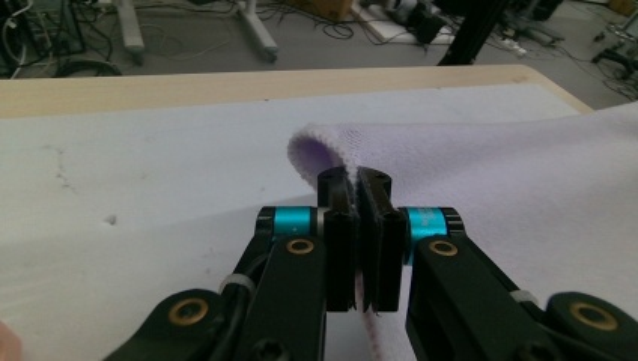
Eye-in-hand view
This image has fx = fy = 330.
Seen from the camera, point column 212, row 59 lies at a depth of 147.1 centimeters.
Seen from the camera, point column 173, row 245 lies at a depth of 17.1 centimeters.
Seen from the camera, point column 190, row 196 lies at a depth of 19.4 centimeters.
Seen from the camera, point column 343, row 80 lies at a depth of 35.1 centimeters.
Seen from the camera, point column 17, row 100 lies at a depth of 22.6 centimeters.
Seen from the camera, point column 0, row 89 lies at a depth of 23.1 centimeters.
